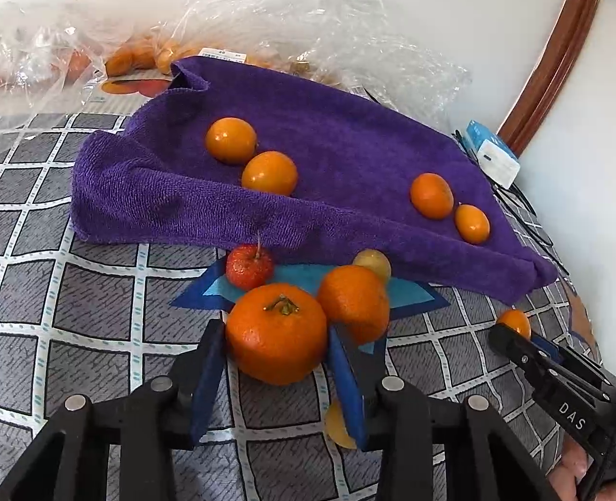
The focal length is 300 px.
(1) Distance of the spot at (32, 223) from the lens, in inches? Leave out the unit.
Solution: 4.3
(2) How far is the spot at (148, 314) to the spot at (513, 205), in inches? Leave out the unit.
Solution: 20.5
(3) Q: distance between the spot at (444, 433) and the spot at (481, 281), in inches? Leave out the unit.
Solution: 6.9
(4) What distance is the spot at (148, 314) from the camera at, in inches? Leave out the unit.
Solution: 4.6
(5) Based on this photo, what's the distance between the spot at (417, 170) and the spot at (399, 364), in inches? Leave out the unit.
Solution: 8.8
